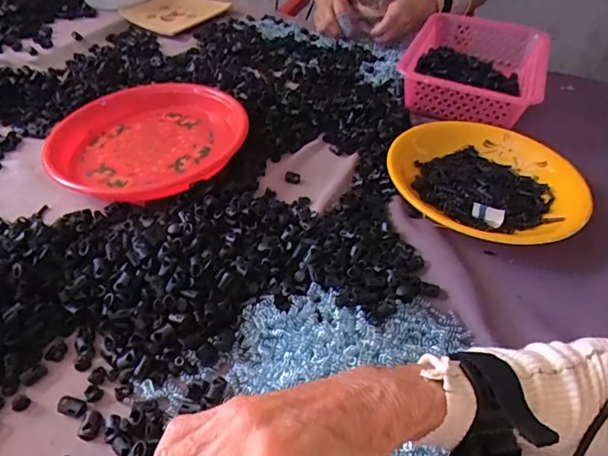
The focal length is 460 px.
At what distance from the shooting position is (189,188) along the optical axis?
549 millimetres

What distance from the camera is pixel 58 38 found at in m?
0.852

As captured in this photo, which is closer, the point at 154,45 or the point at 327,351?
the point at 327,351

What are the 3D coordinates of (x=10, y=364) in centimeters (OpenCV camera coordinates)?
(-24.6, 11.5, 38.6)

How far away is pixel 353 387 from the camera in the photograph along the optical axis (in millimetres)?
239

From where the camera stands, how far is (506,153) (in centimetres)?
65.9

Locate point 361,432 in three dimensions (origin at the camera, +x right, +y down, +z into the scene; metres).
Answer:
(0.027, 0.096, 0.217)

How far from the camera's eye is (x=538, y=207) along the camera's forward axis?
22.96 inches

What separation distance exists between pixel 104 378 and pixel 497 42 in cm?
85.6

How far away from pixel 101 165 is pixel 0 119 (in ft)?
0.684

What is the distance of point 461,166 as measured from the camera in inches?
24.69

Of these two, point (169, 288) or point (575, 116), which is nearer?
point (169, 288)

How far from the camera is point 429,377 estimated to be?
258 mm

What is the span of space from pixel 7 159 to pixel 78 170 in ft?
0.345

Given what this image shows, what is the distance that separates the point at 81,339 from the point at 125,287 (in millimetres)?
58

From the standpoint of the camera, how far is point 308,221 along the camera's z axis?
51.3 centimetres

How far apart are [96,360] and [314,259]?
0.218 m

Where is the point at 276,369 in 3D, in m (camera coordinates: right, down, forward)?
(-0.024, 0.121, 0.393)

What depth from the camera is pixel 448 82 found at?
0.677 meters

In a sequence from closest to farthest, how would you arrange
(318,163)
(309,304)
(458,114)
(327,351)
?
(327,351), (309,304), (318,163), (458,114)

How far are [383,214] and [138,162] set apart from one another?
324 mm

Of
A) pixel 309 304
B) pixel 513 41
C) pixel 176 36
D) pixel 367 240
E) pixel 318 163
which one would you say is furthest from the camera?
pixel 176 36

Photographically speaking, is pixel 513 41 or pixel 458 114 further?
pixel 513 41
